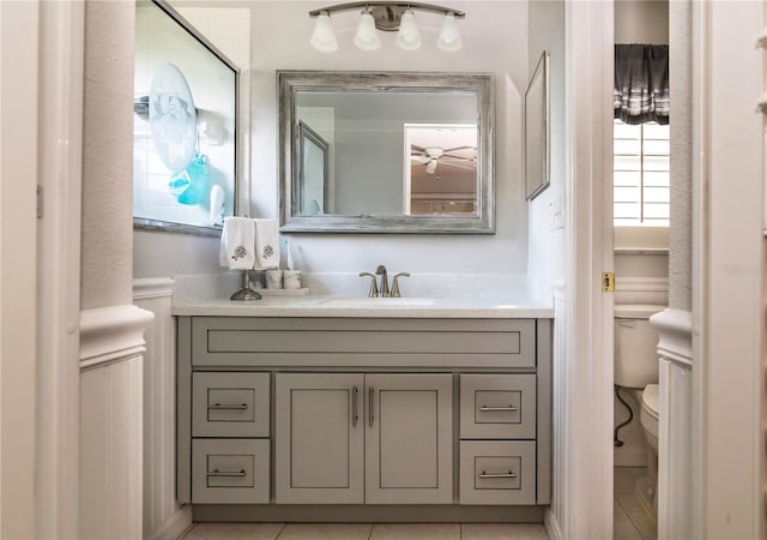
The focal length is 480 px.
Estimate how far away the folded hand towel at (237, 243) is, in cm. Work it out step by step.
Opposite edges: (237, 216), (237, 270)
Physical span ≈ 22.8 cm
Span in the image = 270 − 216 = 54 px
Distance = focal length × physical span / span in the image = 480 × 22.8 / 54 = 202.7 cm
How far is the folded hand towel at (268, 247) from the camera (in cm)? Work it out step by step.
Opposite edges: (267, 218), (267, 269)
Physical span ≈ 22.4 cm
Span in the image = 269 − 218 = 51 px
Distance = focal length × physical span / span in the image = 480 × 22.4 / 51 = 210.8 cm
